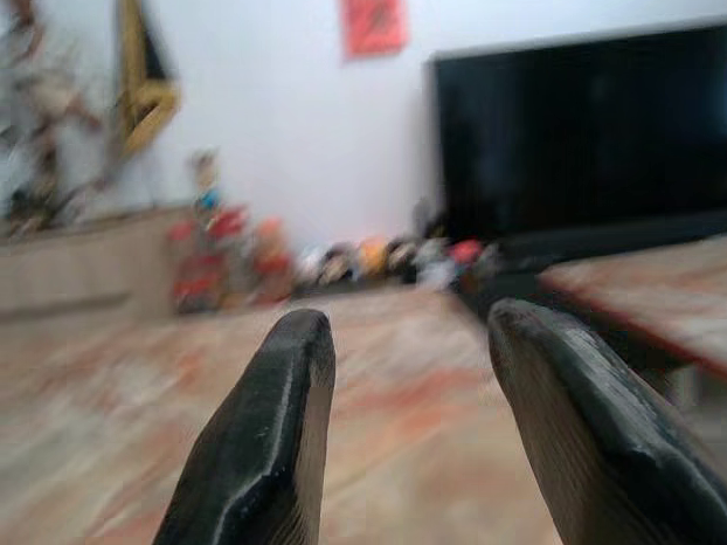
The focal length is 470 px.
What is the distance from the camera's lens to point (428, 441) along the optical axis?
0.37m

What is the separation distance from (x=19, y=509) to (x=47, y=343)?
0.58 meters

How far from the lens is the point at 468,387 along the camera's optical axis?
17.31 inches

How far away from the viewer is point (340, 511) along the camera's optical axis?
0.30 m

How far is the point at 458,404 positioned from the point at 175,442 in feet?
0.82

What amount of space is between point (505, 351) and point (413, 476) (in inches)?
10.33

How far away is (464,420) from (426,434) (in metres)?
0.04

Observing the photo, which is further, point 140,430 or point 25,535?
point 140,430

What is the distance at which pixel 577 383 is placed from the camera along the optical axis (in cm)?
6.6

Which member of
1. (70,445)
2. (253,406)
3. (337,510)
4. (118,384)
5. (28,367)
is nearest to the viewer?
(253,406)

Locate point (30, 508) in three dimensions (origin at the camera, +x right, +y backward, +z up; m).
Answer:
(-0.247, -0.352, -0.175)

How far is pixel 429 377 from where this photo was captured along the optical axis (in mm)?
471

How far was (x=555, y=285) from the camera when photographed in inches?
32.99

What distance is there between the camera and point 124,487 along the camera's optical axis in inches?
14.16

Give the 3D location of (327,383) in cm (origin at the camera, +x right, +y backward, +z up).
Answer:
(-0.7, -9.4, -2.2)

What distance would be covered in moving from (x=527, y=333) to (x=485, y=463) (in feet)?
0.93

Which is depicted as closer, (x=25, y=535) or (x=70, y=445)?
(x=25, y=535)

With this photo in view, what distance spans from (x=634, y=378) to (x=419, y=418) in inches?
13.79

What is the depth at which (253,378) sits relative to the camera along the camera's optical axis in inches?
2.80

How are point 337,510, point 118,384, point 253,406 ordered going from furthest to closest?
point 118,384, point 337,510, point 253,406

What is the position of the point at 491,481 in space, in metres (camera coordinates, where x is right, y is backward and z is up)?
(0.085, -0.311, -0.138)

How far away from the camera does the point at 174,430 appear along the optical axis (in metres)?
0.43

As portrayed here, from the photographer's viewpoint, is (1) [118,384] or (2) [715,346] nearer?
(2) [715,346]
